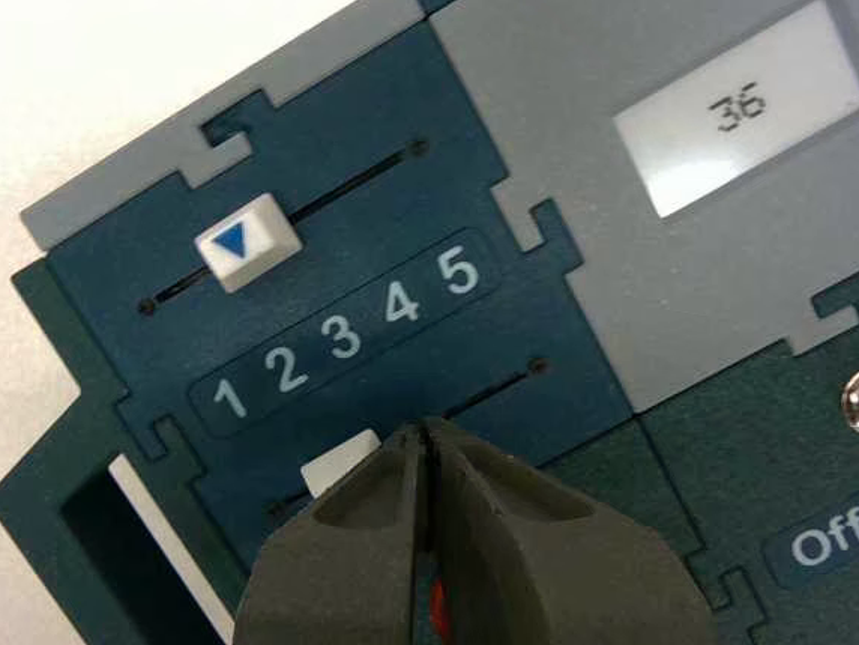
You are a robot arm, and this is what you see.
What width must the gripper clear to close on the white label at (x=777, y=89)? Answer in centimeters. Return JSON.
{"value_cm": 2.4}
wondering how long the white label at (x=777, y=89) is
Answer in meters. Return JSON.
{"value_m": 0.049}
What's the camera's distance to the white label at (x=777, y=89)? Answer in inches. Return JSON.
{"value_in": 5.4}
